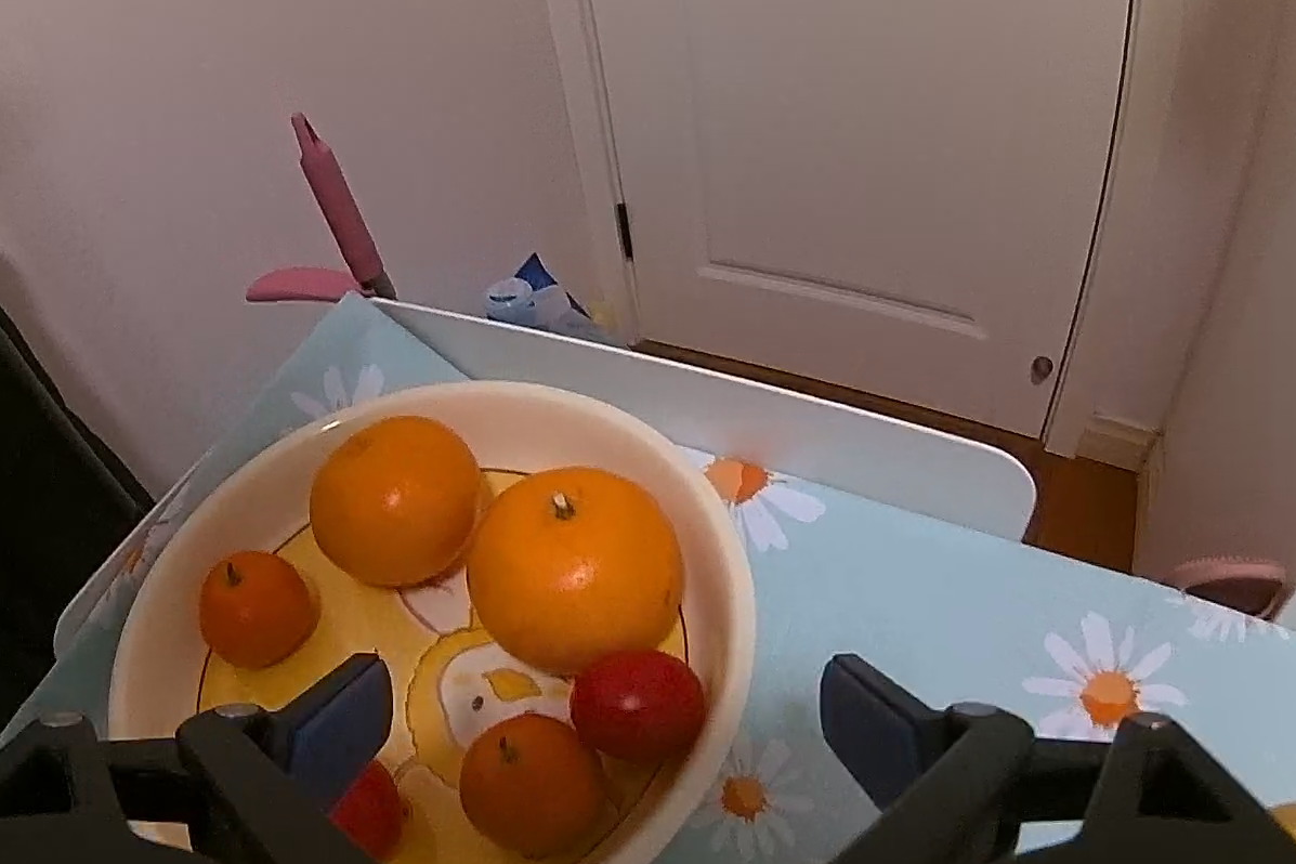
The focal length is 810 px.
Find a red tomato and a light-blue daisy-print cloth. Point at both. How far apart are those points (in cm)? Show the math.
Red tomato: pixel (633, 701), depth: about 19.4 cm
Light-blue daisy-print cloth: pixel (958, 613), depth: about 23.8 cm
Difference across the image: about 10.7 cm
Depth difference = 23.8 - 19.4 = 4.4 cm
Straight-line distance = sqrt(difference across the image^2 + depth difference^2) = sqrt(10.7^2 + 4.4^2) = 11.6 cm
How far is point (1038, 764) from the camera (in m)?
0.081
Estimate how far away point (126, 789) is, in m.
0.080
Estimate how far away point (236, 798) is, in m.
0.071
